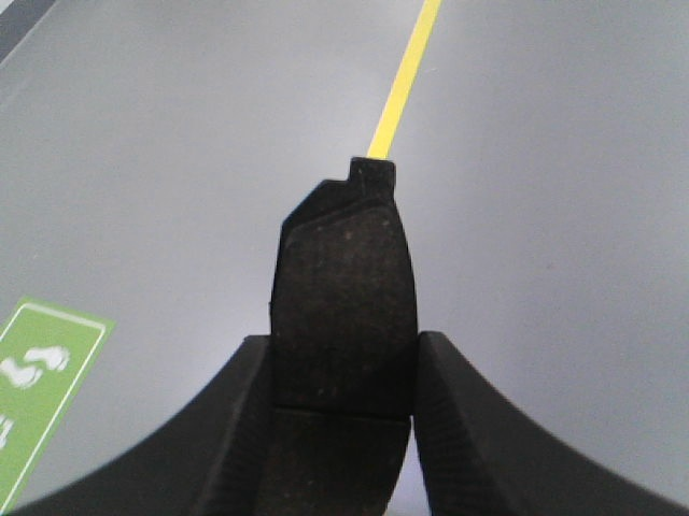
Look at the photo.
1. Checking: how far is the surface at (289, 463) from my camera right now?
approximately 0.125 m
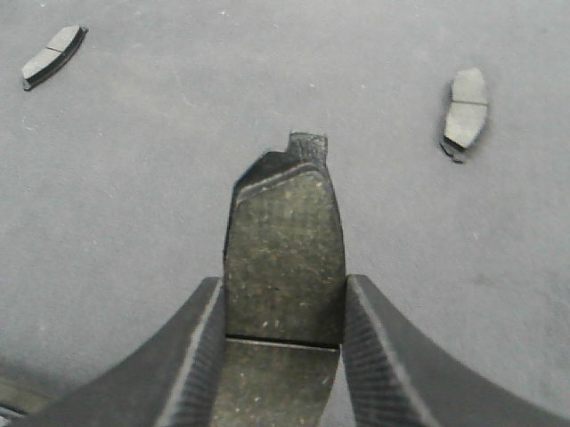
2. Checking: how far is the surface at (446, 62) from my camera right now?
approximately 0.471 m
